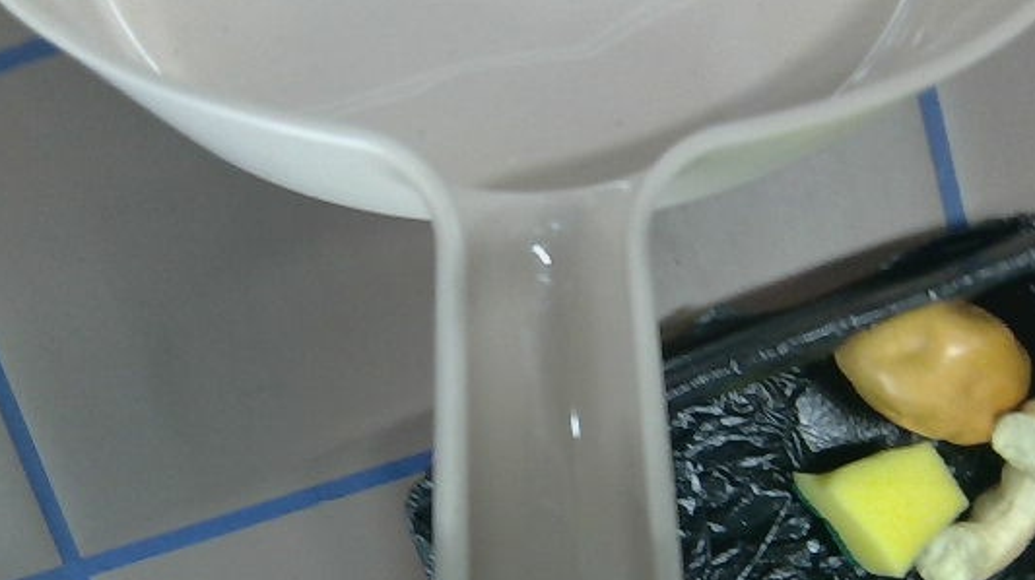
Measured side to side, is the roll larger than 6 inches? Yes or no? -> No.
